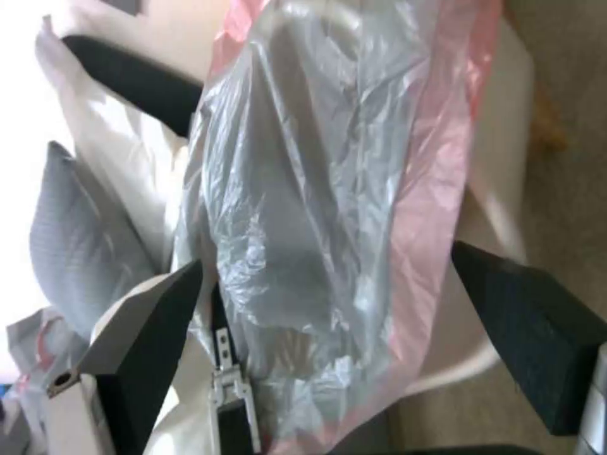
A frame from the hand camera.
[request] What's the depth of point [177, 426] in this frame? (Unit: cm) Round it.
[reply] About 46cm.
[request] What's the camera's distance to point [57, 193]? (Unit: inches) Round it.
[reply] About 23in.
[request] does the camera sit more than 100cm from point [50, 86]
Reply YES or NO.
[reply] NO.
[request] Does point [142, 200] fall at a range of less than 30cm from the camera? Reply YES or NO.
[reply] NO.
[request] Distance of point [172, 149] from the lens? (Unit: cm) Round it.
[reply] About 67cm.
